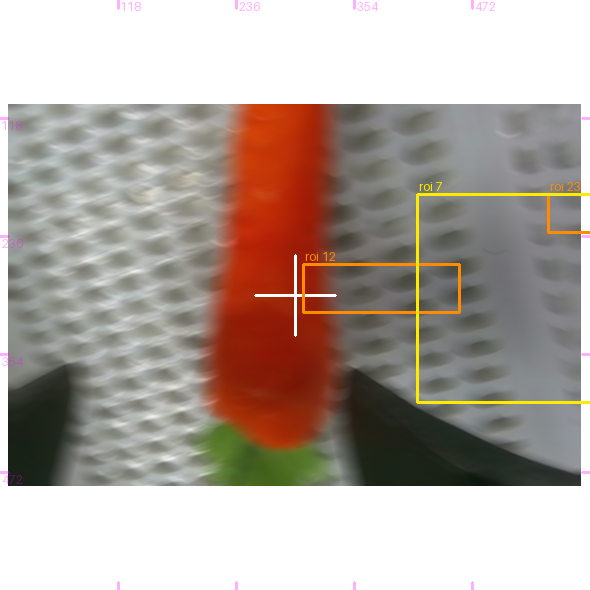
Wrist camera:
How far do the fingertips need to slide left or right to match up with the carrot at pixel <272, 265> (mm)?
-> right by 19 mm
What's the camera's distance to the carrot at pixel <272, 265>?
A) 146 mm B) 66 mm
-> A
